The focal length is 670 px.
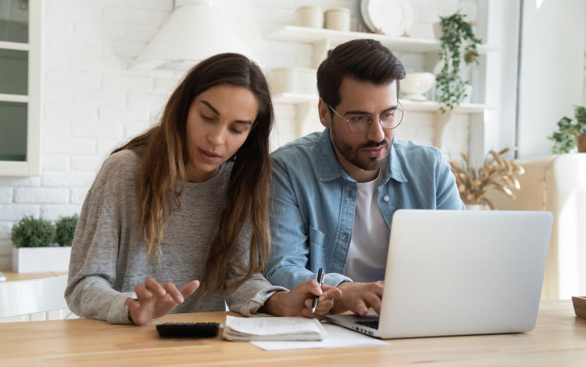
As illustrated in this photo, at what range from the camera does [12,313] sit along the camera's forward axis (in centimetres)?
148

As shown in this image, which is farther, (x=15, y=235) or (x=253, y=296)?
(x=15, y=235)

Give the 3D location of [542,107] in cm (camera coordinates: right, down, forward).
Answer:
(145, -44, 387)

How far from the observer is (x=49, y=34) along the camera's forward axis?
310 cm

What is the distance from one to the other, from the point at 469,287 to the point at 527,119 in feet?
9.64

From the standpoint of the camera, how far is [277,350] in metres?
1.04

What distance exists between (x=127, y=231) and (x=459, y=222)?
72 centimetres

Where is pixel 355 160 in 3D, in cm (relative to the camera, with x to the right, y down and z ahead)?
(16, -6, 175)

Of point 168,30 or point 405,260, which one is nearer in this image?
point 405,260

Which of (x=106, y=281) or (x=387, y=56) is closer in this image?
(x=106, y=281)

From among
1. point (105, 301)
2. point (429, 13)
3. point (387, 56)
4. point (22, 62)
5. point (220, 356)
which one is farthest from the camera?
point (429, 13)

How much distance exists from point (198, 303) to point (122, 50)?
195 cm

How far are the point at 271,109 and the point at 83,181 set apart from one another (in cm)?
177

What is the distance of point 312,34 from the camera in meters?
3.34

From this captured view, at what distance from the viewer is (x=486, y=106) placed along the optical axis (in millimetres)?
3666

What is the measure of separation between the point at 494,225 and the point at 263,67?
7.59 feet

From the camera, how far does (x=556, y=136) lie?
346cm

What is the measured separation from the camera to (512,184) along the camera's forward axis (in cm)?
329

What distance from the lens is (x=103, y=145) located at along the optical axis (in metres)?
3.19

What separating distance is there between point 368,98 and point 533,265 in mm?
637

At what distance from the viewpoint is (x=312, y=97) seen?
10.6 feet

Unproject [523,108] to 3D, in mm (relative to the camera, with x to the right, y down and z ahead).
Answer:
(1334, -435, 3869)

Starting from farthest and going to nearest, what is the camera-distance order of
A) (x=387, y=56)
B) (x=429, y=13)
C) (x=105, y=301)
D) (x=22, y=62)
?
(x=429, y=13) → (x=22, y=62) → (x=387, y=56) → (x=105, y=301)
